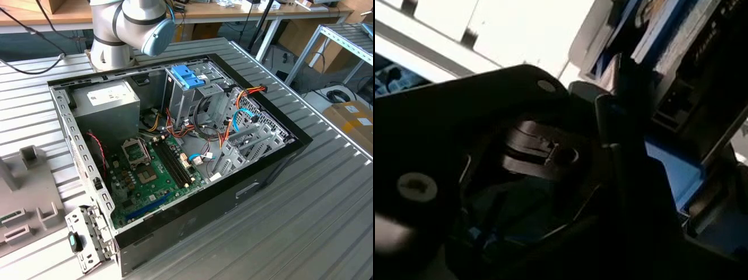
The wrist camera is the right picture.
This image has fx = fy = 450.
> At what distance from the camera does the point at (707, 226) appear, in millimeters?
Estimated at 121 millimeters.
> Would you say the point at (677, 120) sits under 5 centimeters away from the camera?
No.
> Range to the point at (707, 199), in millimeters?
Its depth is about 126 millimeters.
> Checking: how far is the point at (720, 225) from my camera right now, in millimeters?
Depth: 114 millimeters.
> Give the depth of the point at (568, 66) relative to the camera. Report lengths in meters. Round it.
About 0.28 meters.
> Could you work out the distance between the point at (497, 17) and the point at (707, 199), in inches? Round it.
I'd say 7 inches.
